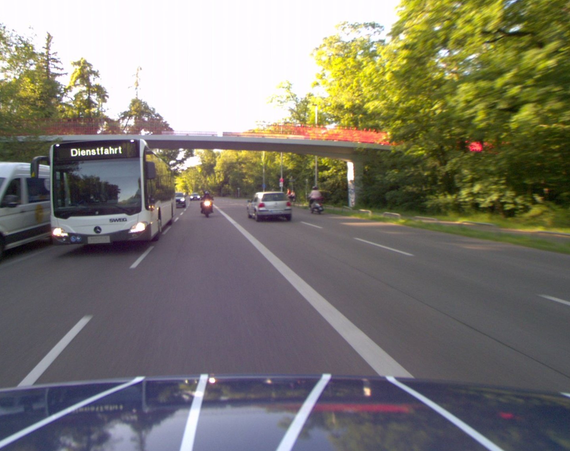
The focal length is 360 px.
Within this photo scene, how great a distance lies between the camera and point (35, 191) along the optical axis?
29.7 feet

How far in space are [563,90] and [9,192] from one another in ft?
48.0

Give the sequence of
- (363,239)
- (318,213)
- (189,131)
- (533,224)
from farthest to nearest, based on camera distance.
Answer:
(189,131)
(318,213)
(533,224)
(363,239)

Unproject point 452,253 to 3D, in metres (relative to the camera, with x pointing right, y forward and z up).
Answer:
(3.78, 9.82, -0.60)

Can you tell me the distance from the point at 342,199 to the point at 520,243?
2555cm

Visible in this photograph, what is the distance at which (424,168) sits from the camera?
23.8 m

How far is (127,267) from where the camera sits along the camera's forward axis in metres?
7.69

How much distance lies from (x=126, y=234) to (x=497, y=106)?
1150 cm

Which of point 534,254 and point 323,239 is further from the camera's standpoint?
point 323,239

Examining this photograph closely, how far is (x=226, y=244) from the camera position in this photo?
11.0m

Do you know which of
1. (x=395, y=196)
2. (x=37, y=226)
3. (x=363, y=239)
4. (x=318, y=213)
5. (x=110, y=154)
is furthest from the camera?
(x=395, y=196)

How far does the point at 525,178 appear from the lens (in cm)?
2242

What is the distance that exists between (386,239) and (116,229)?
25.9ft

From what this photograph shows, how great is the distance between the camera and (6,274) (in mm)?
7020

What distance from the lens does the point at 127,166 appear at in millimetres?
8461

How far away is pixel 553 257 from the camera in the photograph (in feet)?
30.7

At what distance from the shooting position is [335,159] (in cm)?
3833

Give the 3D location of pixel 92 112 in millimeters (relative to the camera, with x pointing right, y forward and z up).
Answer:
(-24578, 41095, 14287)

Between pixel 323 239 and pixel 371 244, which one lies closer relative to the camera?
pixel 371 244

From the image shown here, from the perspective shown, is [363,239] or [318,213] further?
[318,213]

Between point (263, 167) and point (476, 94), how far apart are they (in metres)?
59.2

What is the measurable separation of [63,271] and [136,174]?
2903mm

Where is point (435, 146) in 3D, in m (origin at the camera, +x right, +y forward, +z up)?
(8.15, 22.63, 4.57)
